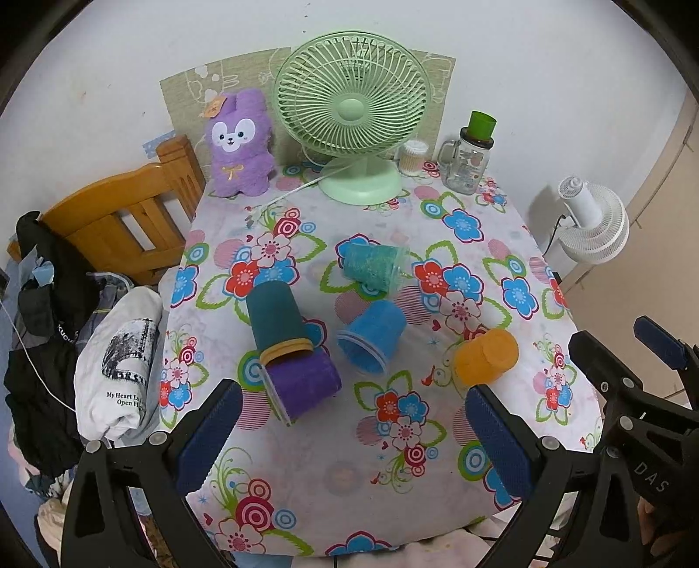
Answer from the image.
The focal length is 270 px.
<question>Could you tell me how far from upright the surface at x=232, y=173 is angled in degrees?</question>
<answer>around 11°</answer>
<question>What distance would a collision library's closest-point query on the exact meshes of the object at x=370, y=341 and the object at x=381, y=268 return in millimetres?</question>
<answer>around 22 millimetres</answer>
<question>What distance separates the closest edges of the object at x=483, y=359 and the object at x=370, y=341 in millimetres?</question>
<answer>around 78 millimetres</answer>
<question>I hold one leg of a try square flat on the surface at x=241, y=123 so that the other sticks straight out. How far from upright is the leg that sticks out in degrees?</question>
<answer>around 51°</answer>
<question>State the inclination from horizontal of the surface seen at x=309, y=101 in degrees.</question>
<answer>around 85°</answer>
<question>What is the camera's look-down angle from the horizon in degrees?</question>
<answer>around 57°</answer>
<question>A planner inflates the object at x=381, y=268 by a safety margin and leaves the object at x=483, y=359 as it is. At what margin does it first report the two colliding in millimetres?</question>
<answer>around 111 millimetres</answer>
